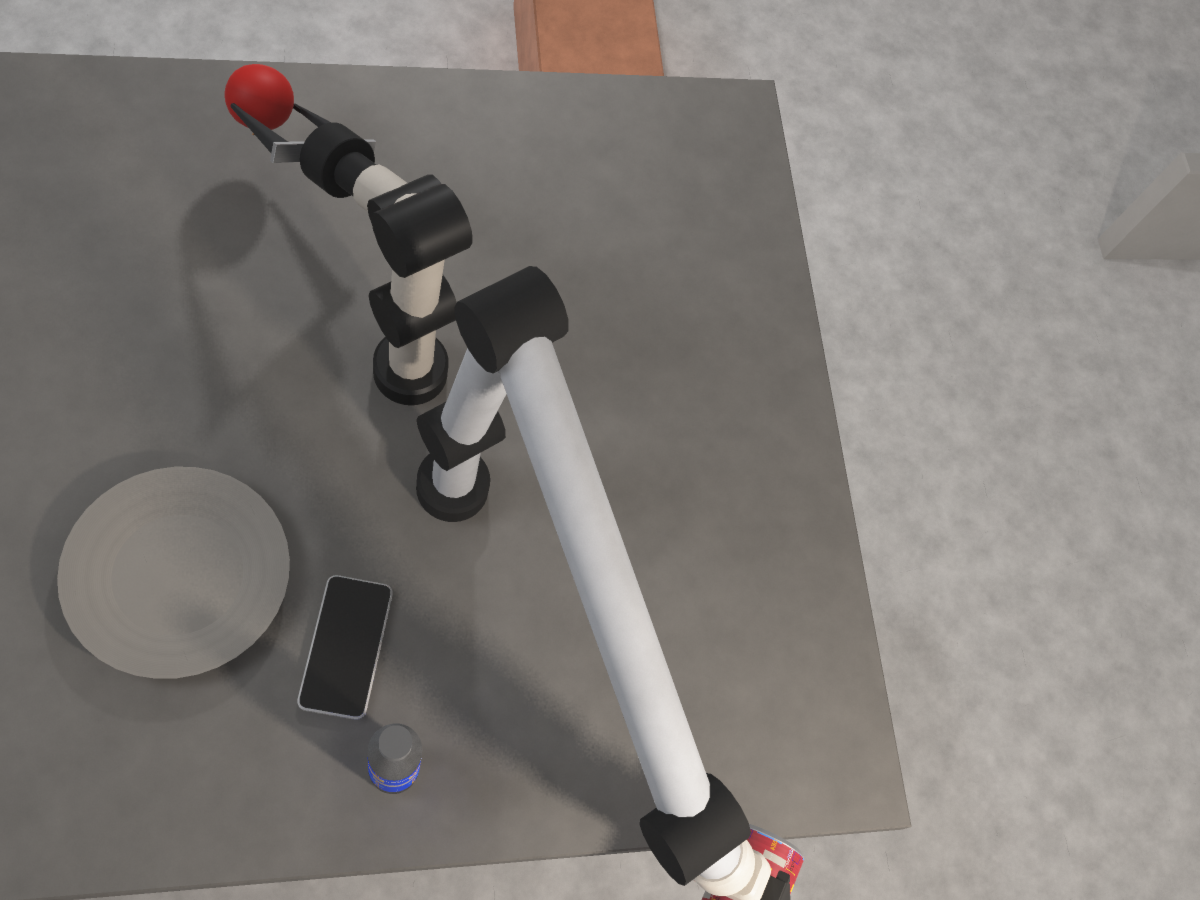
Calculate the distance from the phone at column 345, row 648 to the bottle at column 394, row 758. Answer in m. 0.20 m
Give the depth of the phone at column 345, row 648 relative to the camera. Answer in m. 1.27 m
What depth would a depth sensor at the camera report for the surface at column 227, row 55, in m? 2.59 m
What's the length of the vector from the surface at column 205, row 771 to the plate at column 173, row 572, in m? 0.21 m
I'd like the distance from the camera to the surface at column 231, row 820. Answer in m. 1.20 m
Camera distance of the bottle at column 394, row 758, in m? 1.10 m
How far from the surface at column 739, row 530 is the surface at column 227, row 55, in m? 1.78 m
